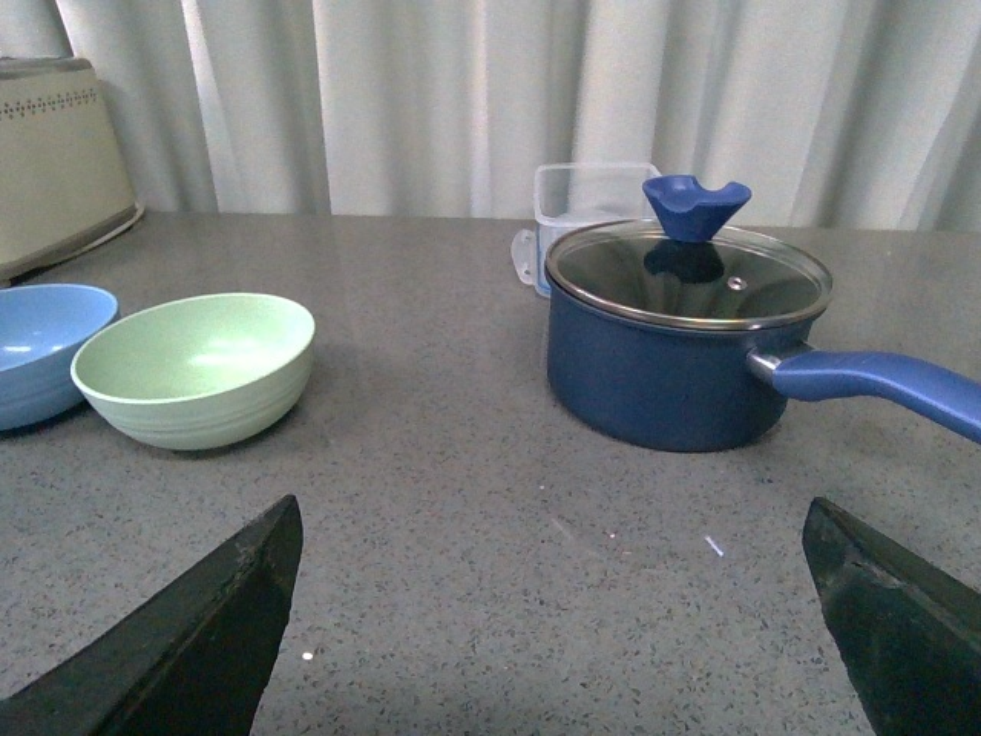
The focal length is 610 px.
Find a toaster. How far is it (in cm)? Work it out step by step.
Pixel: (66, 190)
Edges: (71, 57), (71, 256)
Apparent size = 256 - 57 = 199 px
Actual size ≈ 21.3 cm
Distance = focal length · actual size / apparent size = 610 · 21.3 / 199 = 65.3 cm
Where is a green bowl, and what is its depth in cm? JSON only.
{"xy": [200, 371], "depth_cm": 42.1}
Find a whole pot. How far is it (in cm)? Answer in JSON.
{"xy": [679, 353], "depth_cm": 32.3}
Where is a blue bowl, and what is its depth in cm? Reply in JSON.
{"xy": [46, 318], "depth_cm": 44.3}
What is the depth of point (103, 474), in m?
0.346
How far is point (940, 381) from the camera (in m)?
0.248
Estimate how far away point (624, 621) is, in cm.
26.4
